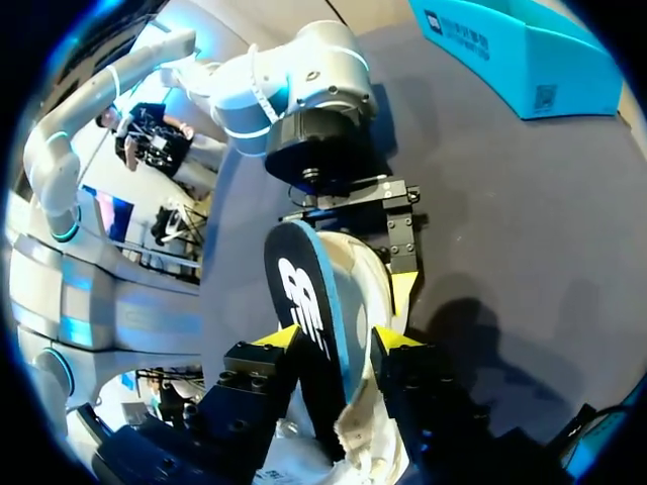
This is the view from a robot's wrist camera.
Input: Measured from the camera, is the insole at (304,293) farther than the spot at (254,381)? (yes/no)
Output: yes
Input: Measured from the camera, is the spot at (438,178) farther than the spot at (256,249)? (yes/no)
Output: no
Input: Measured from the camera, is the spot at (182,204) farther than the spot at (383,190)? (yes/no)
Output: yes
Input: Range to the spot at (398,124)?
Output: ~24.8 centimeters
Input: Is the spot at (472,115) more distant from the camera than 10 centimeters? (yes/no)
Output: yes
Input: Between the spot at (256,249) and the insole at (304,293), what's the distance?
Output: ~24.5 centimeters
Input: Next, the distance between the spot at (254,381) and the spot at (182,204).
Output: ~239.0 centimeters
